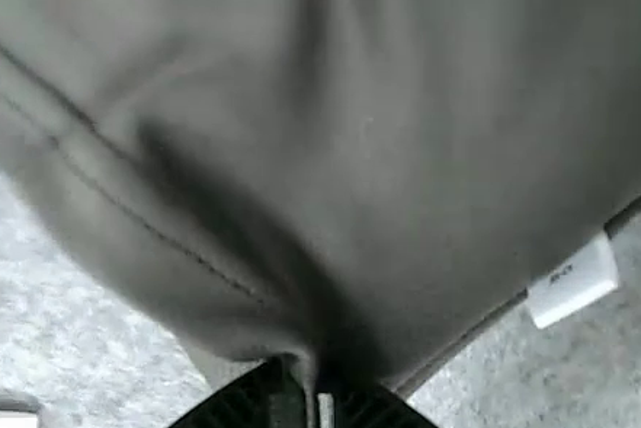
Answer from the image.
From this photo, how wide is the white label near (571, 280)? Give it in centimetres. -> 1.3 cm.
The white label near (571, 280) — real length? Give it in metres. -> 0.026 m.
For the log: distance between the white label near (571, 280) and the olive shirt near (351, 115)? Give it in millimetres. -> 76 mm.
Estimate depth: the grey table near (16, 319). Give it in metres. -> 0.172 m.
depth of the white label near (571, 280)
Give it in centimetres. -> 17.8 cm.
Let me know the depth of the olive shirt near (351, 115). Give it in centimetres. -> 15.1 cm.
